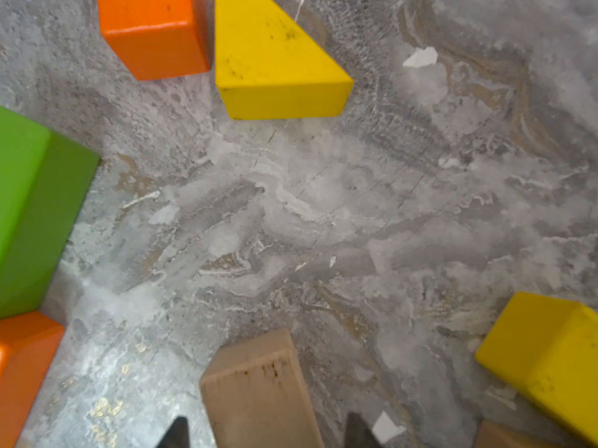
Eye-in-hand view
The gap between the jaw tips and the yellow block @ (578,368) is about 3.5 in.
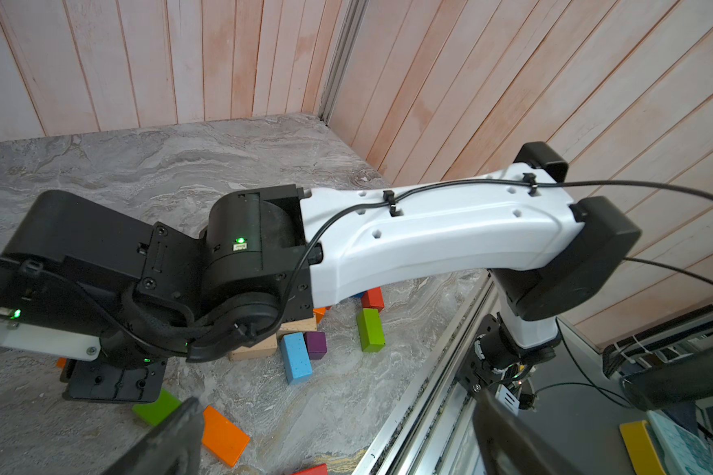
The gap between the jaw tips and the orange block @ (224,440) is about 10.6 in.
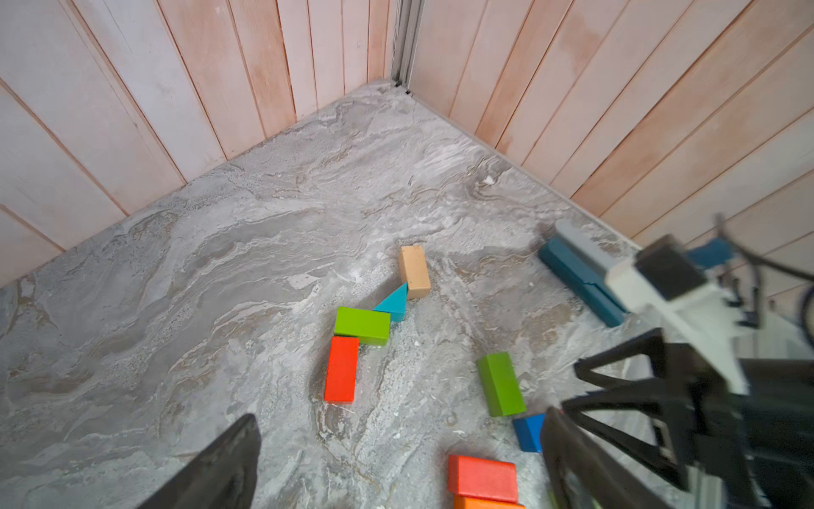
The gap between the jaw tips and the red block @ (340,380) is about 8.3 in.
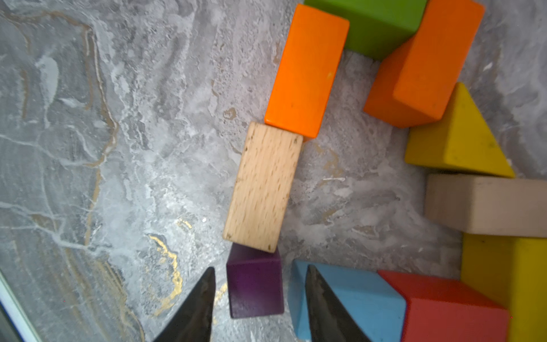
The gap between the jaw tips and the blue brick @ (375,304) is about 2.5 in.
